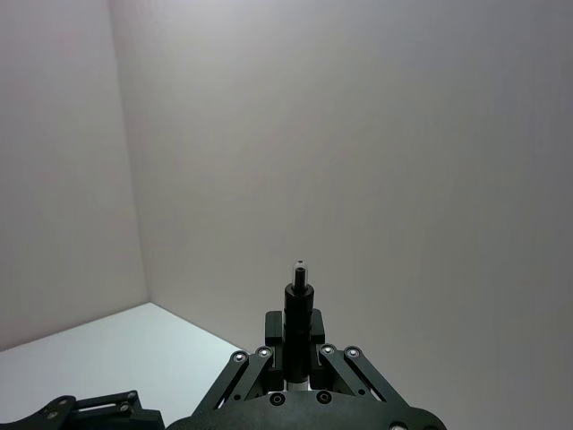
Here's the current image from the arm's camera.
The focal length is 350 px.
**What's the distance to pixel <325, 322> from the camera position?
a. 33.4 centimetres b. 56.0 centimetres**
b

**What's the camera's distance to pixel <30, 162>?
a. 45.4 centimetres b. 78.7 centimetres c. 136.5 centimetres d. 236.9 centimetres**
b

**If I'm looking through this camera, how far away is pixel <29, 62>?
a. 34.9 centimetres b. 76.9 centimetres**
b

